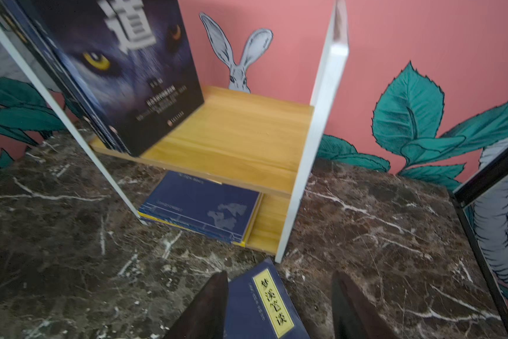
1. If the dark book at <114, 32> is to end up where the yellow title label at <273, 303> is now, must it go left or right in the camera view?
right
2. Suppose a leash fixed at the camera lets a toy go as far as the navy book at <204, 206> at most. Could the toy get to the dark book at <114, 32>?
yes
3. If the gripper was sweeping leftward in the camera view to line up with the dark book at <114, 32> and stopped now, which describes its error, overshot or stopped short?
stopped short
4. Sorting the dark book at <114, 32> and the navy book at <204, 206> by pixel row counted from the top, smallest first, which ends up first in the list: the dark book at <114, 32> or the navy book at <204, 206>?
the dark book
5. Would the yellow title label at <273, 303> need a longer hook than the dark book at <114, 32> to pull it in to the camera?
yes
